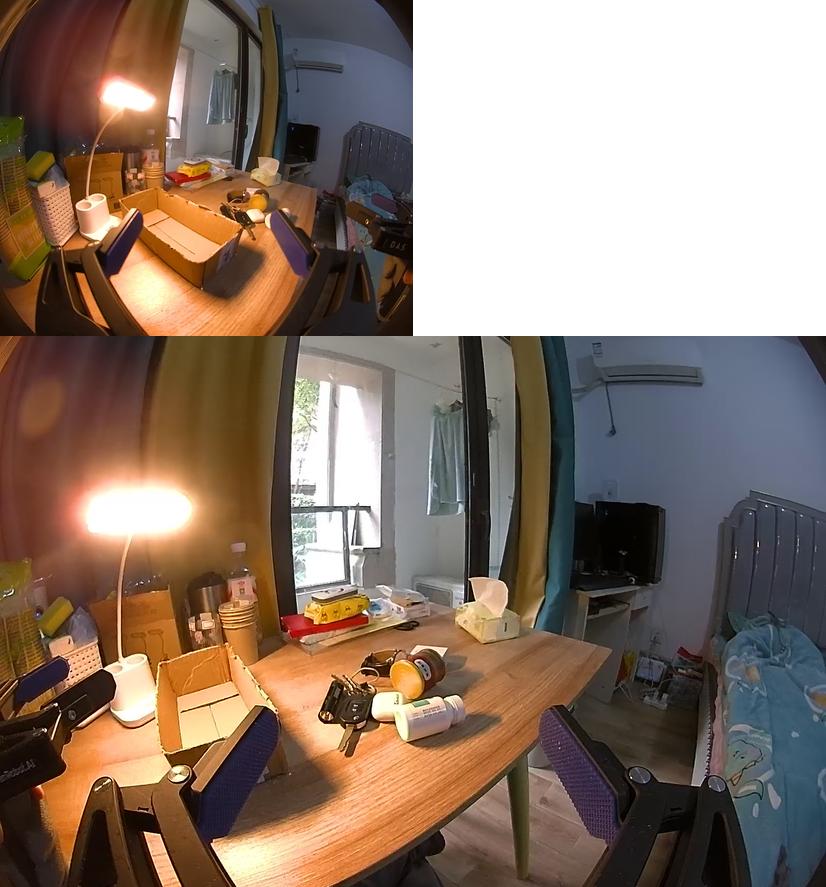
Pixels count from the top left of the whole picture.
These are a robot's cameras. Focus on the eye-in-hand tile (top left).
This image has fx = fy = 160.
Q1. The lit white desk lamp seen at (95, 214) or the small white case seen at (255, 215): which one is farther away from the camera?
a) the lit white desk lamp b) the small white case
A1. b)

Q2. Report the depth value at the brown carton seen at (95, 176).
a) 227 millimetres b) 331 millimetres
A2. b)

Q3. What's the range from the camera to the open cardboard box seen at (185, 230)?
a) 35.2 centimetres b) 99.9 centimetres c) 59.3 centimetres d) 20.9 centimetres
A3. a)

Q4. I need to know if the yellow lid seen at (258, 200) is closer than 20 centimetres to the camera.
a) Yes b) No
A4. b)

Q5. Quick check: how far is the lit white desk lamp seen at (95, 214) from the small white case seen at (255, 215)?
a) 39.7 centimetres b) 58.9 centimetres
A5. a)

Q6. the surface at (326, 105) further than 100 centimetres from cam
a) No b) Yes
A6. b)

